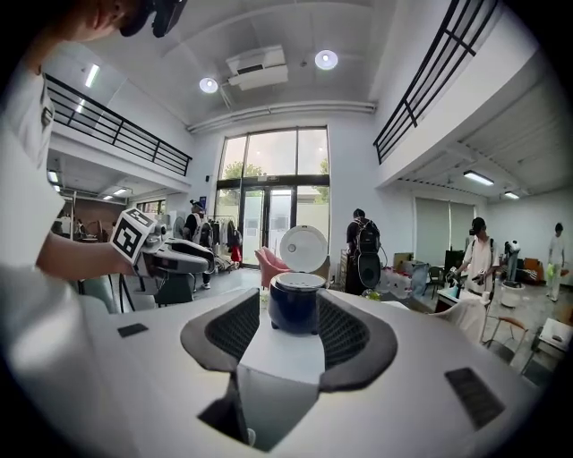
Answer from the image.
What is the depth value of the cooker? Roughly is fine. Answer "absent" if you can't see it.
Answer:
Around 0.5 m.
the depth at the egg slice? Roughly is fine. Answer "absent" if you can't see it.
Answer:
absent
